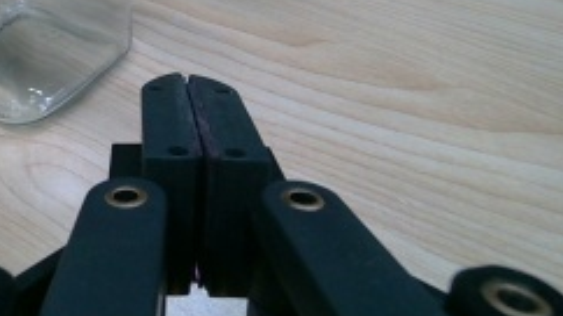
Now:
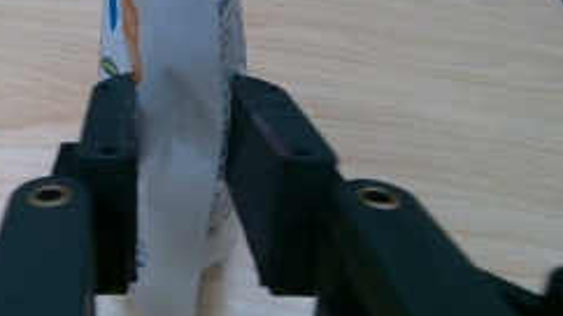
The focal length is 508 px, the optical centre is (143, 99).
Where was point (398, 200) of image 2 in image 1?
on the gripper
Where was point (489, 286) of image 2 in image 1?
on the gripper
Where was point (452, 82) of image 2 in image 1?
out of view
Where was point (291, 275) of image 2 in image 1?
on the gripper
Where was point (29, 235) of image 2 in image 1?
on the gripper
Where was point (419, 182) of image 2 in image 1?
out of view
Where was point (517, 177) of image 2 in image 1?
out of view
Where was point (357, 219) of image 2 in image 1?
on the gripper
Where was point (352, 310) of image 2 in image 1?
on the gripper
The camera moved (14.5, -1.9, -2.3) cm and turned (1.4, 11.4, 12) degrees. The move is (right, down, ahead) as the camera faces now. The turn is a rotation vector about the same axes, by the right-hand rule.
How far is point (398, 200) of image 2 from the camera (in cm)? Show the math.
In image 1: it moves with the camera, so can't triangulate
Estimated depth ~ 6.9 cm
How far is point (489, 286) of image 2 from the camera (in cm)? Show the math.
In image 1: it moves with the camera, so can't triangulate
Estimated depth ~ 5.4 cm
